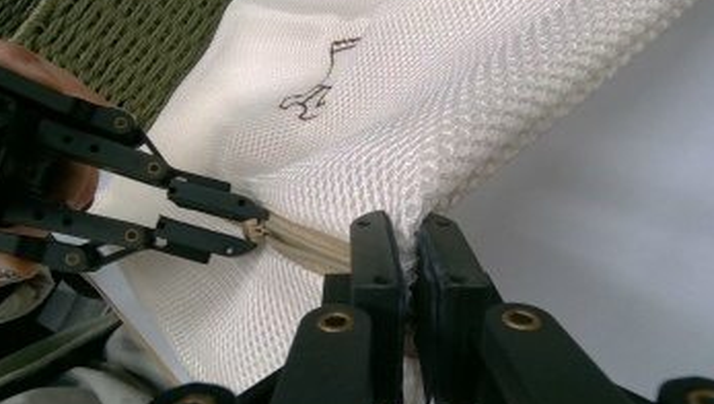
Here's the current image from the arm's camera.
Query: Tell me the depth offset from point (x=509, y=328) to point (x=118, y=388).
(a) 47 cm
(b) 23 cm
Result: (b)
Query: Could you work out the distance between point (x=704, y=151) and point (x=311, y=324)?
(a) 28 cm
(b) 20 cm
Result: (b)
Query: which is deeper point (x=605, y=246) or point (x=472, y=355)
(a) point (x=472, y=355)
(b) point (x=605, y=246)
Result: (b)
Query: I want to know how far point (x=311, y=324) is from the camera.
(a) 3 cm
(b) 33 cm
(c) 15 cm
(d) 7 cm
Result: (d)
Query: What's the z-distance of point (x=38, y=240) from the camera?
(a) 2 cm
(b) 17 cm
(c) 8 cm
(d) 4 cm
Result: (b)
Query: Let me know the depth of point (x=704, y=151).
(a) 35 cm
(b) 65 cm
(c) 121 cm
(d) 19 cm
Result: (d)
